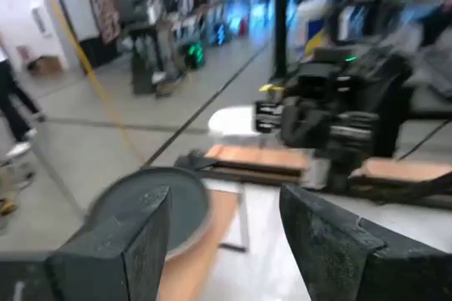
sideways move needed to align with the dark grey plate at (189, 197)?
=> Left: 3.1cm
how far forward must the claw go to be level with the dark grey plate at (189, 197)
=> 27.7cm
